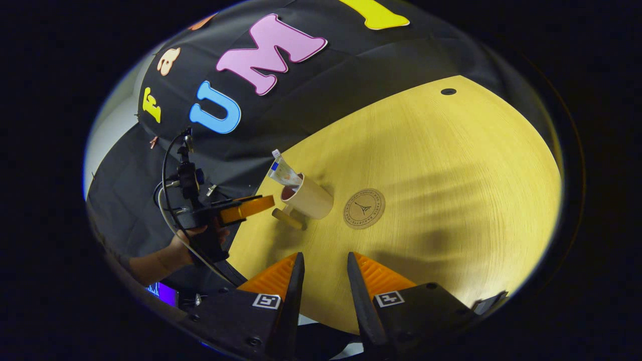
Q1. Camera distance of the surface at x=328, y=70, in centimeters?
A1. It's 42.0 cm away.

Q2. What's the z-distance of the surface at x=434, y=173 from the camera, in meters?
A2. 0.225 m or so.

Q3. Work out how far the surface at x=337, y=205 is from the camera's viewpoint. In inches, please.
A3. Looks like 14.1 in.

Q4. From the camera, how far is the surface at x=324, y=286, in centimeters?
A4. Around 24.2 cm.

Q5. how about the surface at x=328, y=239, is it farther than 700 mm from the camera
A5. No.

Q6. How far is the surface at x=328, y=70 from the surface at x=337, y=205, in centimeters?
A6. Estimated: 49.6 cm.

